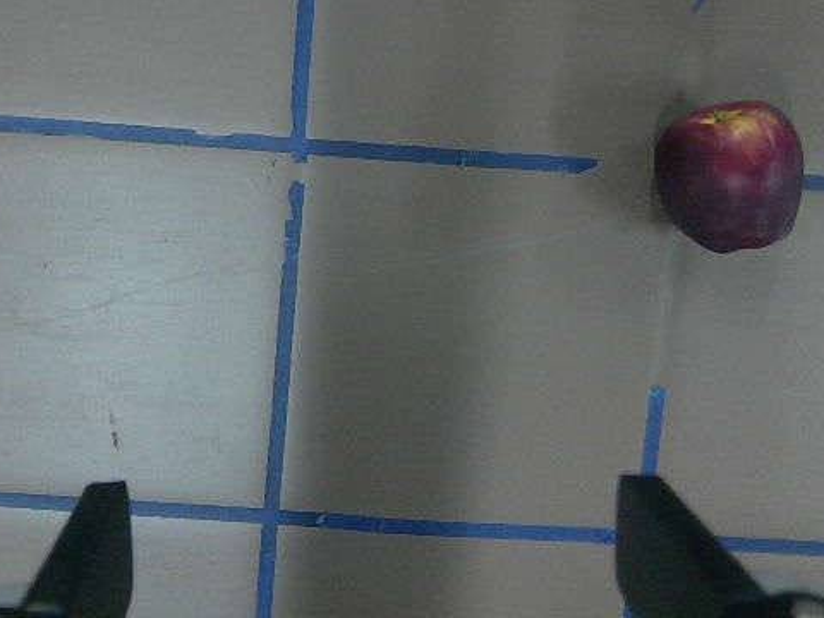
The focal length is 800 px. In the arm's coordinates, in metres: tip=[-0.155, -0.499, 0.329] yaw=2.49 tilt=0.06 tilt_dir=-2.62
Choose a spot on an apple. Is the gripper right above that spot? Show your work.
Apple: at (727, 162)
Spot straight below the gripper: (318, 271)
Gap right in the picture ≈ 0.220 m
Gap up in the picture ≈ 0.064 m
Picture right, in the arm's axes = (cos(yaw), sin(yaw)) = (cos(2.49), sin(2.49)) = (-0.795, 0.606)
Picture up, in the arm's axes = (-sin(yaw), cos(yaw)) = (-0.606, -0.795)
Move = gap right × picture right + gap up × picture up = 0.220 × (-0.795, 0.606) + 0.064 × (-0.606, -0.795) = (-0.214, 0.082) m
Target = tip + move = (-0.155, -0.499) + (-0.214, 0.082) = (-0.369, -0.417) m
Length of the move = √((-0.214)² + 0.082²) = 0.229 m
Lined up (within 0.02 m)? 0.229 ≥ 0.02, so no
